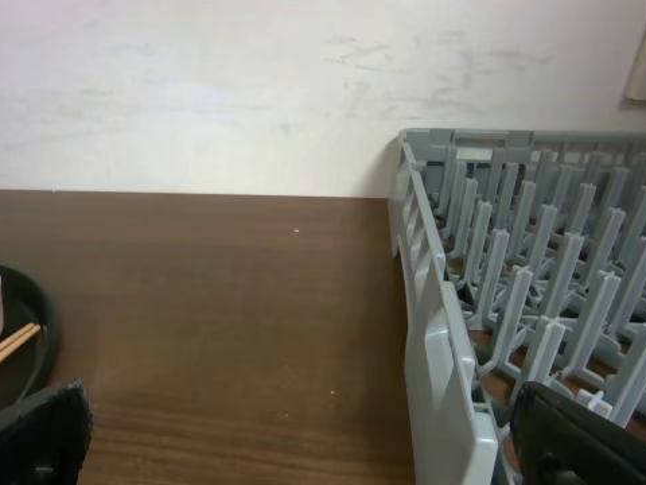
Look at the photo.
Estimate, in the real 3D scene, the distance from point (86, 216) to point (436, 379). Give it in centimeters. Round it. Roughly 51 cm.
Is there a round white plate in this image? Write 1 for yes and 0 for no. 0
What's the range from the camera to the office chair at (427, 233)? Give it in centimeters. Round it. There isn't an office chair in this view.
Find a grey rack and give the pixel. (568, 271)
